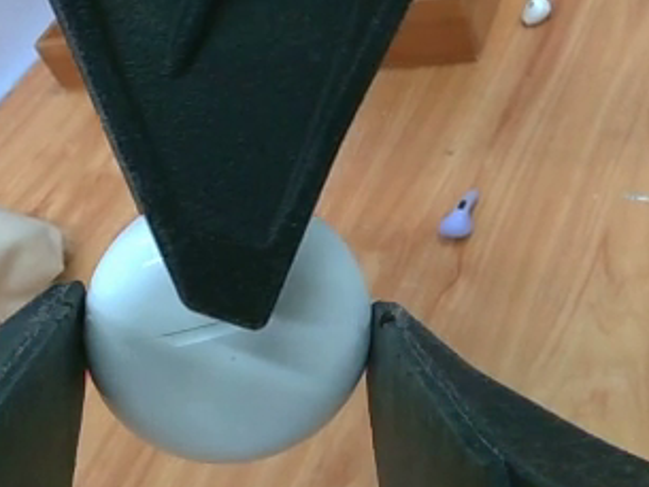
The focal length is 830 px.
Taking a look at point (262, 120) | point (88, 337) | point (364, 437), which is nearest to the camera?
point (262, 120)

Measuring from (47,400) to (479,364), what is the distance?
28.3 cm

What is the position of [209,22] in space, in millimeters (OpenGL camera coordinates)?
(-14, 27, -100)

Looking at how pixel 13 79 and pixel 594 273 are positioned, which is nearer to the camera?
pixel 594 273

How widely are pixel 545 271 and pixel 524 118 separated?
0.109 metres

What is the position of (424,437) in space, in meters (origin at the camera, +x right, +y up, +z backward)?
(0.012, -0.024, -0.105)

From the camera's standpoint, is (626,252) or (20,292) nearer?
(626,252)

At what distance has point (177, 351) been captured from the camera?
0.425 feet

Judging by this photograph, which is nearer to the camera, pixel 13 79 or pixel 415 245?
pixel 415 245

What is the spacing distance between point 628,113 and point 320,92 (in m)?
0.375

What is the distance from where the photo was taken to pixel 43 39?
2.074 feet

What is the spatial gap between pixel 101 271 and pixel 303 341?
3.5cm

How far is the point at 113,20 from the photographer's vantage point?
0.318 ft

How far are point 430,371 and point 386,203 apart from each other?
35.2cm

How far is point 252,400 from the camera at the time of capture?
13.3 centimetres

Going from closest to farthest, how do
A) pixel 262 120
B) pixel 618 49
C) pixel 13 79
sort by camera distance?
pixel 262 120 < pixel 618 49 < pixel 13 79

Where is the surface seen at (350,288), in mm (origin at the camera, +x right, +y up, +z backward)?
(4, -7, -137)

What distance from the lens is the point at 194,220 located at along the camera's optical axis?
10.6 centimetres

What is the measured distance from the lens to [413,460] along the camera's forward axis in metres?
0.111

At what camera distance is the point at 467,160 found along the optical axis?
18.06 inches

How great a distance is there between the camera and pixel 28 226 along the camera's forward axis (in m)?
0.480

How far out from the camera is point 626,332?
0.360m

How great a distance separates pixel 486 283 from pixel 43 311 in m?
0.298
